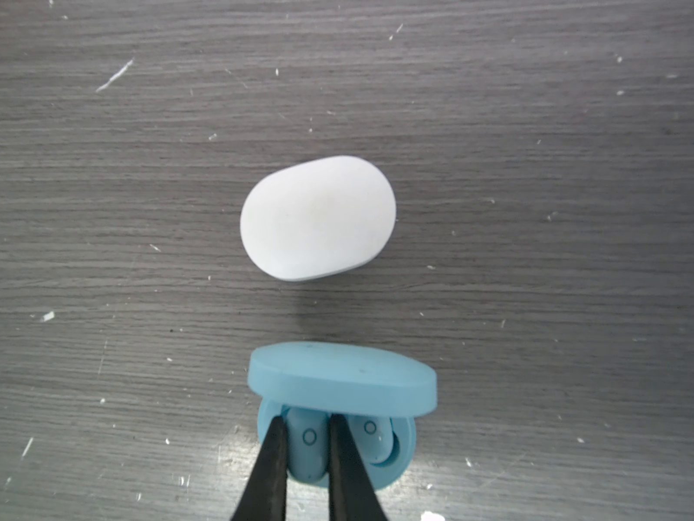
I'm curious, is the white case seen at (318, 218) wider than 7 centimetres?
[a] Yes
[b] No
[b] No
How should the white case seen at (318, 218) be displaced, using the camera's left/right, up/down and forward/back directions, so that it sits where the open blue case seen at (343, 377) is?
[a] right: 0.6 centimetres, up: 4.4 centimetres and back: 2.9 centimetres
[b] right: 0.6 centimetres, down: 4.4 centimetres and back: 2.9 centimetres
[b] right: 0.6 centimetres, down: 4.4 centimetres and back: 2.9 centimetres
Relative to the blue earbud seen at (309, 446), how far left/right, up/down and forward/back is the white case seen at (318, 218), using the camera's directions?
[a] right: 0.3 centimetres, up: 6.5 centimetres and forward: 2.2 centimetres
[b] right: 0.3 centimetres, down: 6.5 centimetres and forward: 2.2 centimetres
[a] right: 0.3 centimetres, up: 6.5 centimetres and forward: 2.2 centimetres
